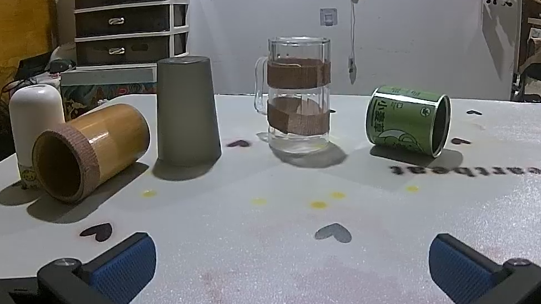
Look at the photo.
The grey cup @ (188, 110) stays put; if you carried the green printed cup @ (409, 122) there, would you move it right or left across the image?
Left
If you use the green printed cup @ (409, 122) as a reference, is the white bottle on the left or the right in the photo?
Left
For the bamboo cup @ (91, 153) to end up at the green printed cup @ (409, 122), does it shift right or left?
Right
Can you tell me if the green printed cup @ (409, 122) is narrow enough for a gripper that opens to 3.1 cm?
No
